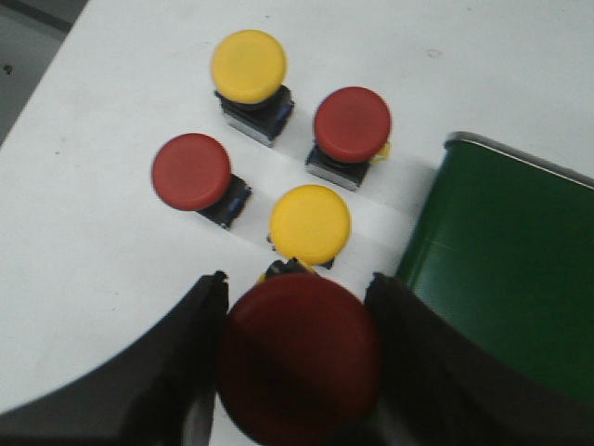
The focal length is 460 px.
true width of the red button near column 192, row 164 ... 3.7 centimetres
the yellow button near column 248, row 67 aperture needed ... 3.7 centimetres
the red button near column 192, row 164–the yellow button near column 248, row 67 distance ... 5.7 centimetres
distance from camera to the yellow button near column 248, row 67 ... 23.0 centimetres
